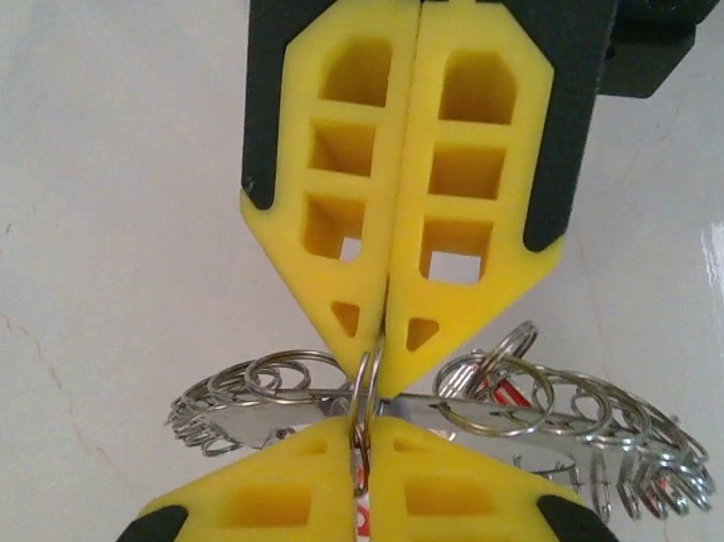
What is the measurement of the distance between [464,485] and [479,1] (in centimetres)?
6.8

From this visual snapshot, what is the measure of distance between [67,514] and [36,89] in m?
0.341

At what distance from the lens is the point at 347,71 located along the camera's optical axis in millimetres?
84

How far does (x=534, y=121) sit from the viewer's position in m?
0.075

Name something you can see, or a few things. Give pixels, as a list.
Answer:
- keyring [552,418]

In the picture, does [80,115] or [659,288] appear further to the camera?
[80,115]

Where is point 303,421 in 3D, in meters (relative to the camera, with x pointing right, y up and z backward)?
(-0.013, -0.034, -0.119)

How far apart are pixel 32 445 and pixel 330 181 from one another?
1.029ft

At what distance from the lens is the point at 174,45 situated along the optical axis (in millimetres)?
400

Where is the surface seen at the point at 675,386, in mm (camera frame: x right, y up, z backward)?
(135, -50, -228)

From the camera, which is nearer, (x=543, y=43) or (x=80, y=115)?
(x=543, y=43)

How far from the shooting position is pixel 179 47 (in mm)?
399

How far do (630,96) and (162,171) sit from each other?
12.21 inches

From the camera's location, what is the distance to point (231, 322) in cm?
29.8

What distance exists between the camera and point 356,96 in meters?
0.089

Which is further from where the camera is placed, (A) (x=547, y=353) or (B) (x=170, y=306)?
(B) (x=170, y=306)

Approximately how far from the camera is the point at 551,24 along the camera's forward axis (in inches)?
2.84

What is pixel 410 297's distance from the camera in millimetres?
85
